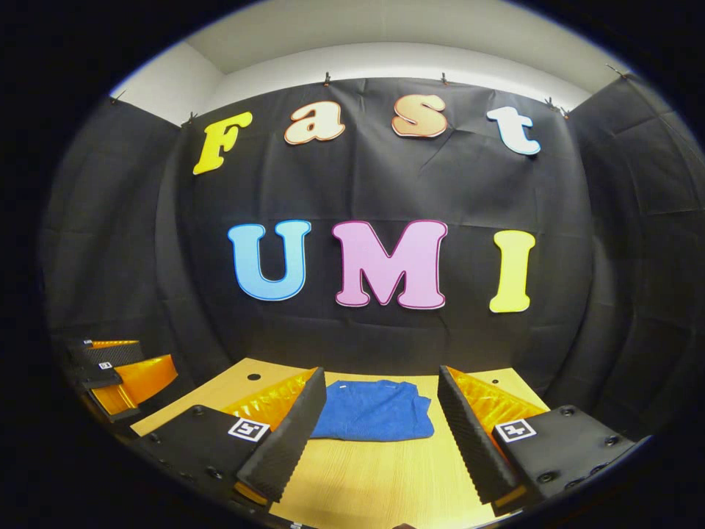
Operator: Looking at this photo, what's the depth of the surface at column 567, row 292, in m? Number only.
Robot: 0.651
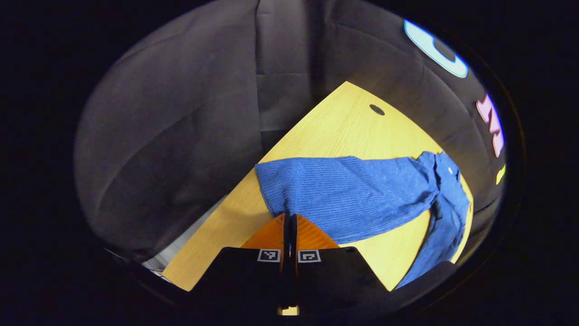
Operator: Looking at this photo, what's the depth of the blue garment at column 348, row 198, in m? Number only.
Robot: 0.165
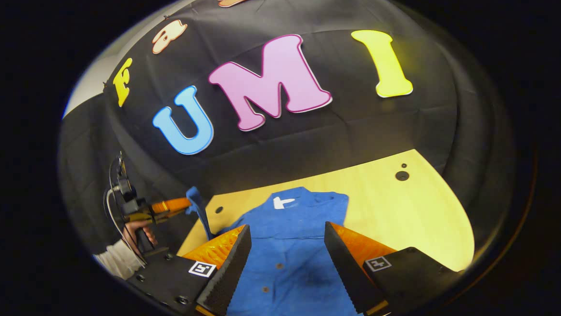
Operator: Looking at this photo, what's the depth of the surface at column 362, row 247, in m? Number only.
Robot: 0.084
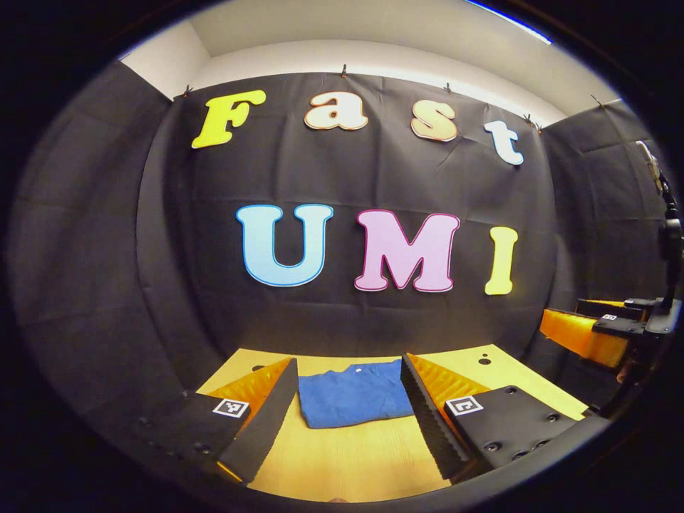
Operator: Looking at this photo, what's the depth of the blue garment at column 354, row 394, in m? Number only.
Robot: 0.515
